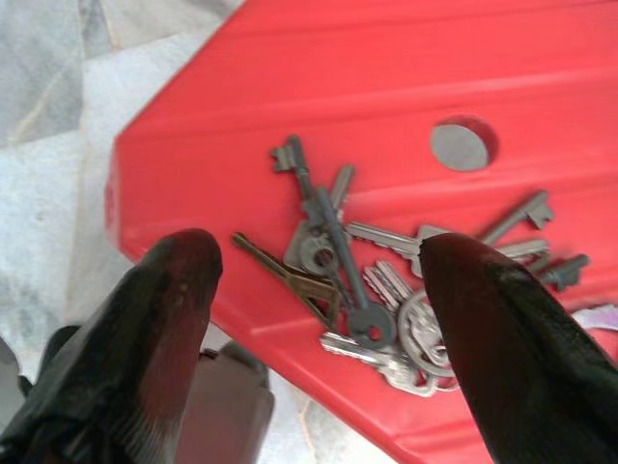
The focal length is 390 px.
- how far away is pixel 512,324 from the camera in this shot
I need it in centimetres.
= 6.5
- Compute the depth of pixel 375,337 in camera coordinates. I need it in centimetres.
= 15.4
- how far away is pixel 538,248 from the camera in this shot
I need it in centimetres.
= 17.1
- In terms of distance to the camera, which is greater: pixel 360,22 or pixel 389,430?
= pixel 360,22
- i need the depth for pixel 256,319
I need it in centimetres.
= 15.9
